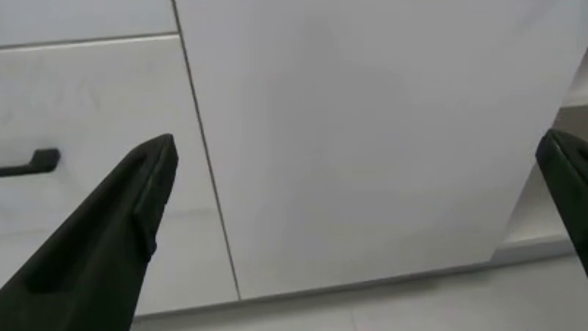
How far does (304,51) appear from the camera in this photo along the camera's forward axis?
43.1 centimetres

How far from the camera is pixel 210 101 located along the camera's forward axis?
1.489 feet

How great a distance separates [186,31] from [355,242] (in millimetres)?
359

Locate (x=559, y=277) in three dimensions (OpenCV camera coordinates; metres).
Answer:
(0.472, 0.199, 0.813)

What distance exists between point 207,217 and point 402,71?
274 millimetres

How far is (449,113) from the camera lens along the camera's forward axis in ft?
1.656

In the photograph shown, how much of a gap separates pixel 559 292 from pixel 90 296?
88.9cm

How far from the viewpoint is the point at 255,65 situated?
0.434 meters

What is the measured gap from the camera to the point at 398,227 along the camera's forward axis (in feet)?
2.061

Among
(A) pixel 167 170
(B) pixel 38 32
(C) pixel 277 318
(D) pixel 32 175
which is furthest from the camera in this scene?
(C) pixel 277 318

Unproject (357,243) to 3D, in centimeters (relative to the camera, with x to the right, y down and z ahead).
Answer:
(8.6, 10.6, 64.1)

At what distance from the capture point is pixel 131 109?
44.8cm

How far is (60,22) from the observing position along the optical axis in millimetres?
387

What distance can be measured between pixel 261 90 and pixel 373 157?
156 millimetres

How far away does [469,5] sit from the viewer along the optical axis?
421mm

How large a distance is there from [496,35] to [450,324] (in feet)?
1.659

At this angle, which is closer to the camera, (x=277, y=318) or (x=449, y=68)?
(x=449, y=68)

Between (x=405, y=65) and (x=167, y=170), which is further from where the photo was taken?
(x=405, y=65)

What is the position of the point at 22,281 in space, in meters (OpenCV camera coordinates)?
(-0.046, 0.020, 0.083)

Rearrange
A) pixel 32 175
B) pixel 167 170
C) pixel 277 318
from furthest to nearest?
pixel 277 318 > pixel 32 175 > pixel 167 170

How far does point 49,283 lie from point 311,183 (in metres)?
0.466

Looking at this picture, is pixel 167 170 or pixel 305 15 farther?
pixel 305 15

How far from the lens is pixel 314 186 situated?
0.552 metres
